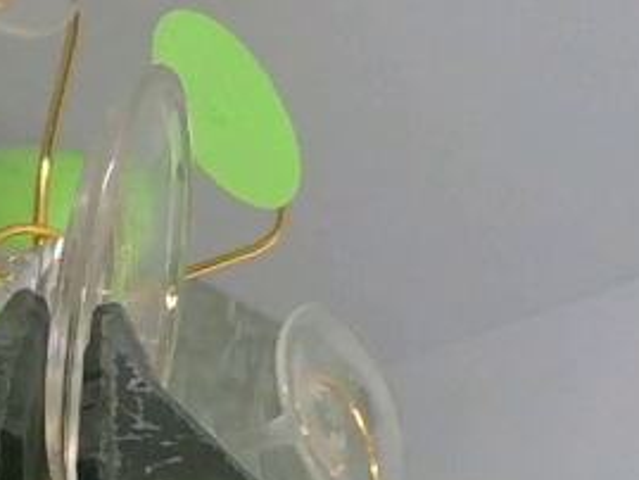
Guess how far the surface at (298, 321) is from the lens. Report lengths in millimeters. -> Roughly 317 mm
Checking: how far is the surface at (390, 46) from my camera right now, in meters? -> Roughly 0.694 m
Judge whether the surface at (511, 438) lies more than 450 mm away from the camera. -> Yes
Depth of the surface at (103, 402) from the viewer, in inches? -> Roughly 3.9 in
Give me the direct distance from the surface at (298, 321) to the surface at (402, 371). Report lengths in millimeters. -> Roughly 782 mm
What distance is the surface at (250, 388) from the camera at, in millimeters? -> Roughly 919 mm
